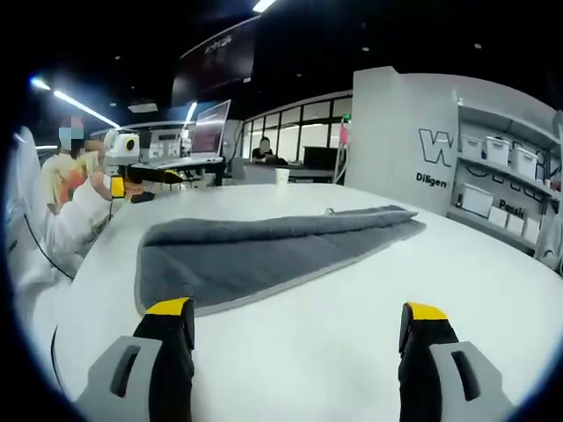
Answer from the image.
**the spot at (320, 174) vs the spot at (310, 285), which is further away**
the spot at (320, 174)

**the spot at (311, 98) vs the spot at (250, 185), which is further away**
the spot at (311, 98)

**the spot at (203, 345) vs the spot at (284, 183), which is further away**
the spot at (284, 183)

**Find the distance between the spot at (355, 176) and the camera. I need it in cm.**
around 272.6 centimeters

